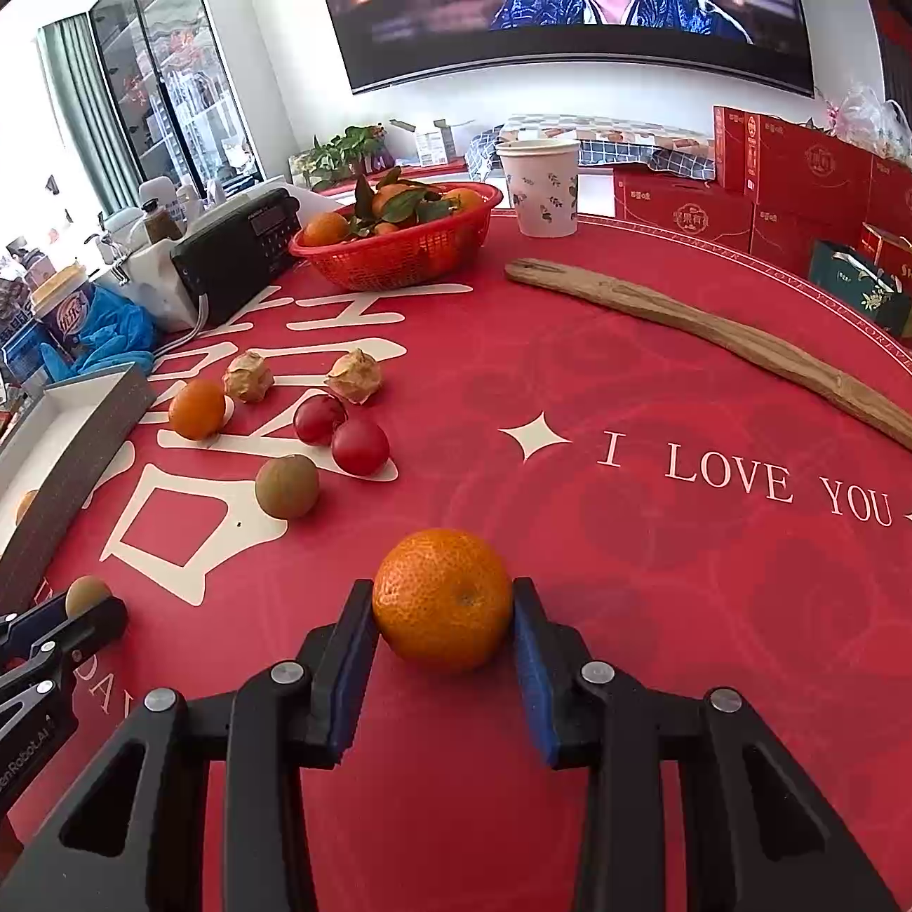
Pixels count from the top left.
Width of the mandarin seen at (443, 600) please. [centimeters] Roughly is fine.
About 4 cm
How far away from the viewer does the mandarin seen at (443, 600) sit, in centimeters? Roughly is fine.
About 10 cm
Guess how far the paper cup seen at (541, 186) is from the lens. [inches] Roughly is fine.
About 11 in
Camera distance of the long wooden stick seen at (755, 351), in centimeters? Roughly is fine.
About 17 cm
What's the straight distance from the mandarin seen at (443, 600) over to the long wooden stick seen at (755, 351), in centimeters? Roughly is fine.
About 20 cm
